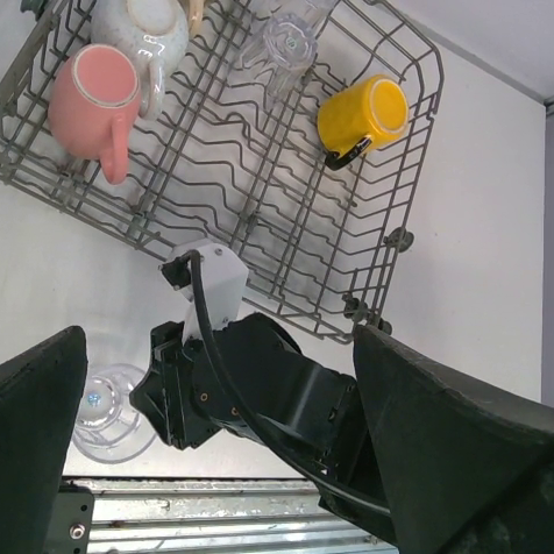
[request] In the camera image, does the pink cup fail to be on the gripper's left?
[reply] no
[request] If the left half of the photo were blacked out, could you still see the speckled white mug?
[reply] no
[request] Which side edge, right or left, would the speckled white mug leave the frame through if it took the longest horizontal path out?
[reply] right
